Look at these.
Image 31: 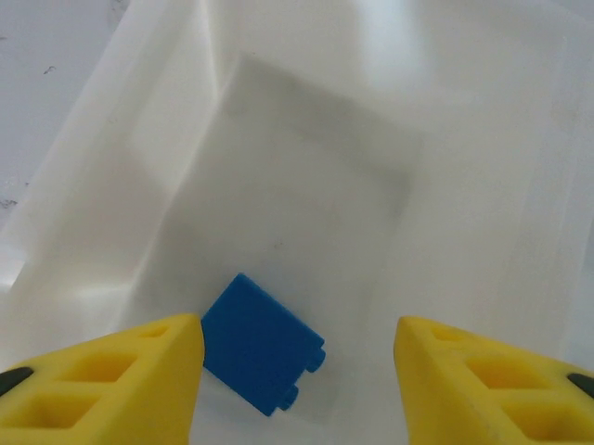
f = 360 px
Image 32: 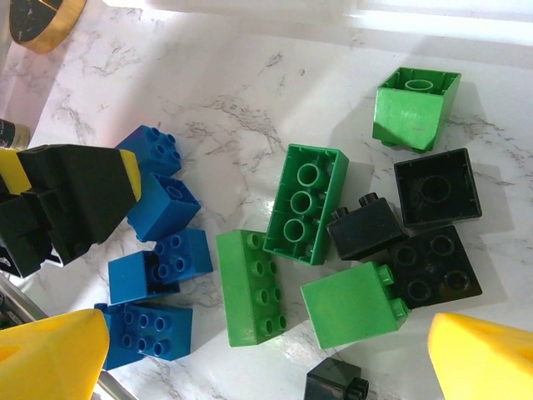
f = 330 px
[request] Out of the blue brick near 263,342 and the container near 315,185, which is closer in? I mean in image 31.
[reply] the blue brick
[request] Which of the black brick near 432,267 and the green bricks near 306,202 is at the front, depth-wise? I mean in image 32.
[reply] the black brick
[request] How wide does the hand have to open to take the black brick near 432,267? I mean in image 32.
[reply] 3.2 cm
